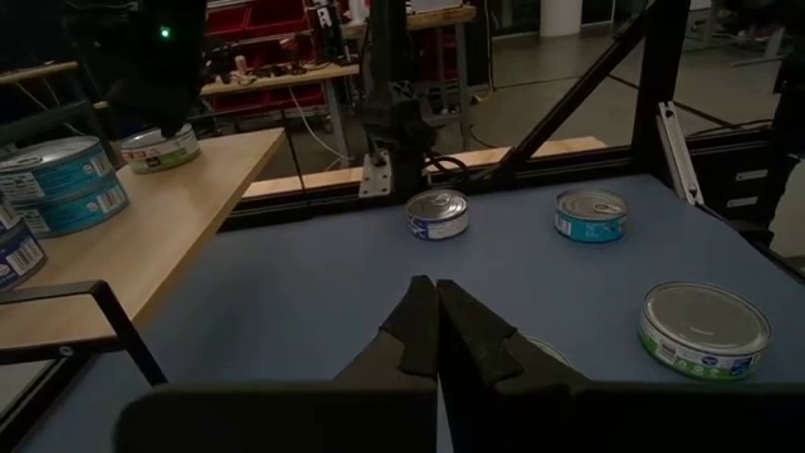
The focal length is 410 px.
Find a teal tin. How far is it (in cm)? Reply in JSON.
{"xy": [57, 218], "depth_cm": 34.9}
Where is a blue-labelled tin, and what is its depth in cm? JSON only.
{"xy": [591, 209], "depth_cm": 49.2}
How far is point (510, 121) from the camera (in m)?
3.35
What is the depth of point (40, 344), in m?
0.23
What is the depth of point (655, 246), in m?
0.46
